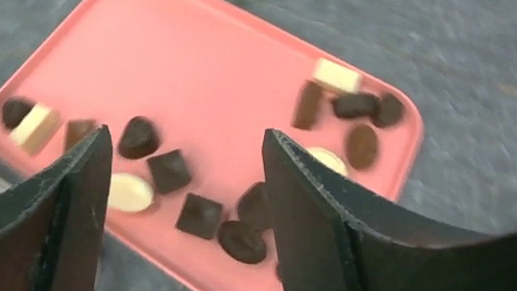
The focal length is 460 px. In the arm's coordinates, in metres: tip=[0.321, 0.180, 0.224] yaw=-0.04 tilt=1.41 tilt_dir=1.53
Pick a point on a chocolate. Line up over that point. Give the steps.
Chocolate: pixel (199, 220)
Going straight down, the gripper lands at: (188, 257)
Offset right in the picture: about 0.008 m
Offset up in the picture: about 0.022 m
Picture right, in the arm's axes = (cos(yaw), sin(yaw)) = (cos(-0.04), sin(-0.04)) = (0.999, -0.040)
Picture up, in the arm's axes = (-sin(yaw), cos(yaw)) = (0.040, 0.999)
Move = offset right * picture right + offset up * picture up = 0.008 * (0.999, -0.040) + 0.022 * (0.040, 0.999) = (0.009, 0.022) m
Target = tip + move = (0.321, 0.180) + (0.009, 0.022) = (0.330, 0.202) m
Length of the move = sqrt(0.009^2 + 0.022^2) = 0.024 m
Lined up before moving (within 0.02 m)? 0.024 >= 0.02, so no
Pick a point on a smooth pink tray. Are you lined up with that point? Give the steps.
Smooth pink tray: pixel (155, 48)
Going straight down, the gripper lands at: (188, 257)
Offset right in the picture: about -0.028 m
Offset up in the picture: about 0.174 m
Picture right, in the arm's axes = (cos(yaw), sin(yaw)) = (cos(-0.04), sin(-0.04)) = (0.999, -0.040)
Picture up, in the arm's axes = (-sin(yaw), cos(yaw)) = (0.040, 0.999)
Move = offset right * picture right + offset up * picture up = -0.028 * (0.999, -0.040) + 0.174 * (0.040, 0.999) = (-0.021, 0.175) m
Target = tip + move = (0.321, 0.180) + (-0.021, 0.175) = (0.300, 0.355) m
Length of the move = sqrt((-0.021)^2 + 0.175^2) = 0.176 m
Lined up (within 0.02 m)? 0.176 >= 0.02, so no
